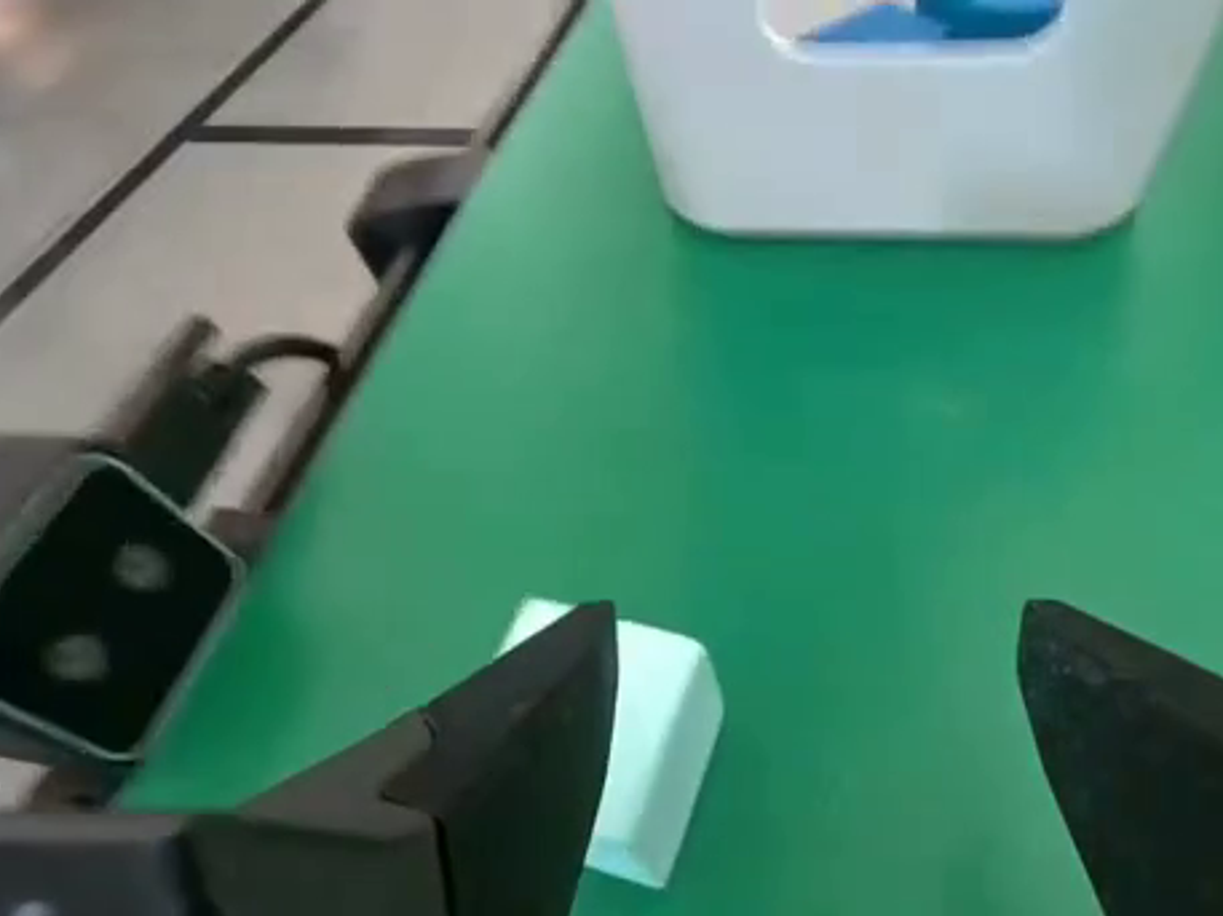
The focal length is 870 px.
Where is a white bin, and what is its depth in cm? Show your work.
Pixel: (889, 135)
Opposite edges: (643, 119), (1173, 119)
Span in the image = 1173 - 643 = 530 px
Real span ~ 11.4 cm
Depth = focal length * real span / span in the image = 870 * 11.4 / 530 = 18.7 cm
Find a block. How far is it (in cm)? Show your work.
Pixel: (651, 737)
Opposite edges: (641, 882), (675, 636)
Span in the image = sqrt((675 - 641)**2 + (882 - 636)**2) = 248 px
Real span ~ 3.9 cm
Depth = focal length * real span / span in the image = 870 * 3.9 / 248 = 13.7 cm
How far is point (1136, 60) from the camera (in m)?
0.166
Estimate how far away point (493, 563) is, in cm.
18.2
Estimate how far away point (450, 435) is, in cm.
20.6
